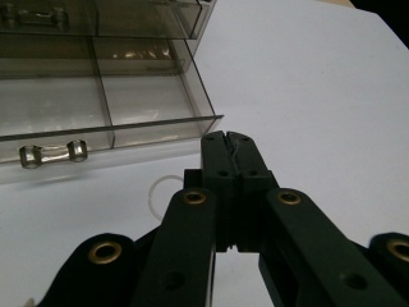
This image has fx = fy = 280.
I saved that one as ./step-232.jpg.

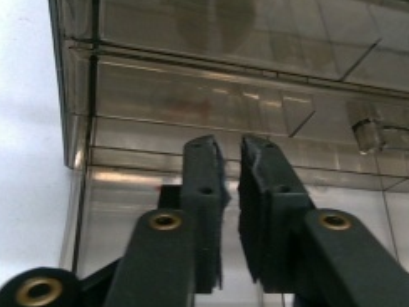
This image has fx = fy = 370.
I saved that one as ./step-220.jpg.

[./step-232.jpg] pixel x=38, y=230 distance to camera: 15 cm
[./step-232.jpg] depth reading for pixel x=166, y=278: 5 cm
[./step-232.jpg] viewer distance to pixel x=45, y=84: 20 cm
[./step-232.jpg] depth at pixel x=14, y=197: 16 cm
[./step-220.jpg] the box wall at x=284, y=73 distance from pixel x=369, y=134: 5 cm
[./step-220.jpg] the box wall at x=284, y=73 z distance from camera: 11 cm
